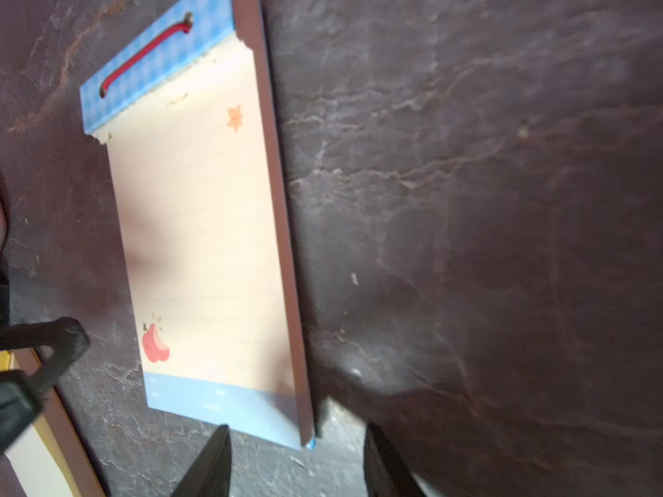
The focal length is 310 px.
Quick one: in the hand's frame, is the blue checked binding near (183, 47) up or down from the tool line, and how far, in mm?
It's 104 mm up.
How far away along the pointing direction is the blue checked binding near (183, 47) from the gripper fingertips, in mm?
Looks like 61 mm.
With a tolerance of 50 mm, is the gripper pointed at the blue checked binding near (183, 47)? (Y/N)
N
